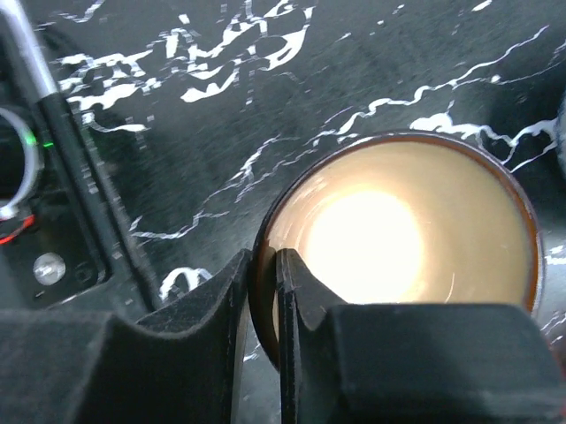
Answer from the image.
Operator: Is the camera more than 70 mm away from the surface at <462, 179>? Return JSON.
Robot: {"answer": true}
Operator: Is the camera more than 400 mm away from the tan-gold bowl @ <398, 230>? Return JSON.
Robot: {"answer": false}
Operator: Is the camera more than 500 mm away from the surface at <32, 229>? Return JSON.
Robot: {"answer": false}
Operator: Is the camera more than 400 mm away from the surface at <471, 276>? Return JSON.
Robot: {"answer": false}
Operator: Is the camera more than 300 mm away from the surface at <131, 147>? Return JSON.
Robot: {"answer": false}
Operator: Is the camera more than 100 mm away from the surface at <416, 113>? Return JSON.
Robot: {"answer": true}
